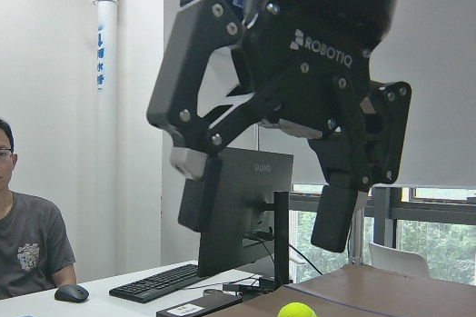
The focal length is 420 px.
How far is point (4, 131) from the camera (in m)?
1.39
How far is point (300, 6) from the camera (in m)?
0.23
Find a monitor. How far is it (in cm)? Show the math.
Location: (228, 206)
Opposite edges: (232, 268), (237, 149)
Span in pixels = √((237 − 232)² + (268 − 149)²) = 119 px
Real span ≈ 31.5 cm
Distance = focal length × real span ÷ span in pixels = 420 × 31.5 ÷ 119 = 111.2 cm
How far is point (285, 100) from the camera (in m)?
0.23
